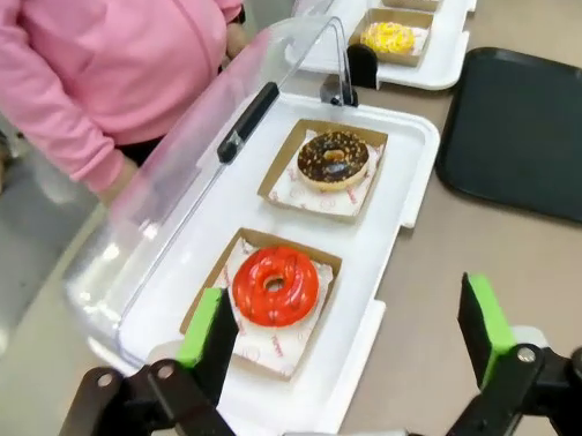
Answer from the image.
(1) What's the grasp width for the red-glazed donut at column 266, row 306?
a. 2 centimeters b. 9 centimeters c. 1 centimeter d. 4 centimeters
Solution: b. 9 centimeters
(2) gripper aperture needed for the chocolate donut at column 333, row 159?
a. 13 centimeters b. 9 centimeters c. 6 centimeters
Solution: b. 9 centimeters
